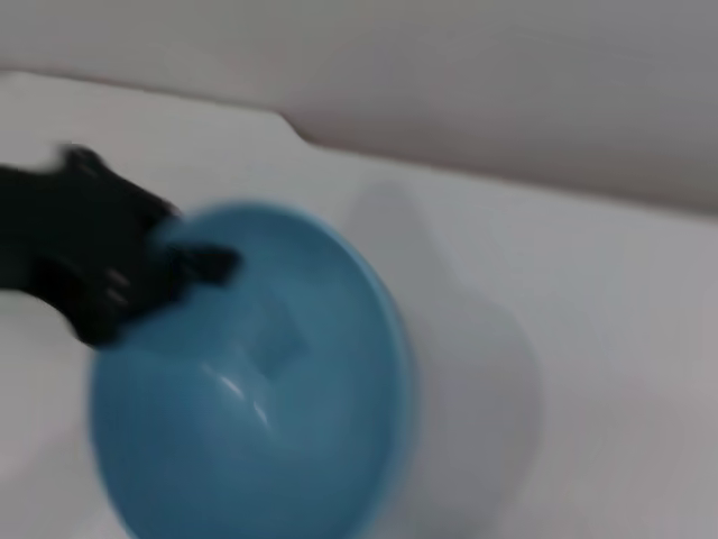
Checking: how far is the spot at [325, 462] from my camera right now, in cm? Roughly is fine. 33
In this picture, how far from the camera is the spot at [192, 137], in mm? 559
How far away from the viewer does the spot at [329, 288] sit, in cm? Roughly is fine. 34
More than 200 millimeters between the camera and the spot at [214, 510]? Yes
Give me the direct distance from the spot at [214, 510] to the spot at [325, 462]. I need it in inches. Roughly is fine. 2
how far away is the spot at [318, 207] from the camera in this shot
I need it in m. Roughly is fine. 0.47
